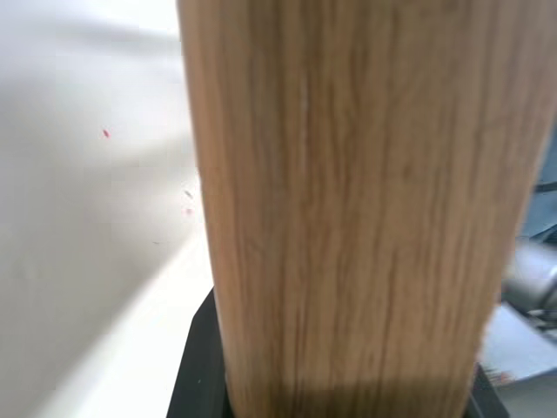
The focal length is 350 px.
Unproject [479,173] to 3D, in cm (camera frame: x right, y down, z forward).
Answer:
(2.7, -0.5, 4.6)

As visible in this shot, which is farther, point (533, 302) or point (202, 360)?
point (533, 302)

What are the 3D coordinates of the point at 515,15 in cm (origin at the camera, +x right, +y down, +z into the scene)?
(2.8, -2.3, 4.0)

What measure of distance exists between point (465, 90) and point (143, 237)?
0.177 metres

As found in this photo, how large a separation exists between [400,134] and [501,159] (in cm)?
1.4

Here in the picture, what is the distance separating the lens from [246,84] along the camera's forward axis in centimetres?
4.2

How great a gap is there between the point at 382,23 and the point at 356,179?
0.019 meters

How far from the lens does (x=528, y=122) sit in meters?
0.044

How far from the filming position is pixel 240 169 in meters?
0.046

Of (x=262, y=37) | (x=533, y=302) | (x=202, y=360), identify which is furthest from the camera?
(x=533, y=302)

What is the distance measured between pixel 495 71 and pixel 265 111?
0.095 ft

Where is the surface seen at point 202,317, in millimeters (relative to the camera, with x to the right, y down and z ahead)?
(-16, 23, 73)

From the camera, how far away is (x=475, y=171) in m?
0.046

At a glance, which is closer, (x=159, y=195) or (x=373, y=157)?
(x=373, y=157)

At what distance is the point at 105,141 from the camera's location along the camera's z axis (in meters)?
0.186

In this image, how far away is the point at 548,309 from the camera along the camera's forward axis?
0.950 feet

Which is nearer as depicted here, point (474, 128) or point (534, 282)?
point (474, 128)

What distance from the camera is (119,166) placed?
0.620 feet

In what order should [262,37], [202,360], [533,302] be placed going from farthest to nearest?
[533,302] → [202,360] → [262,37]

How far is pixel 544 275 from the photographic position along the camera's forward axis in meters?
0.296

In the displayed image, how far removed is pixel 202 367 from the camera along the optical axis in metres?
0.062
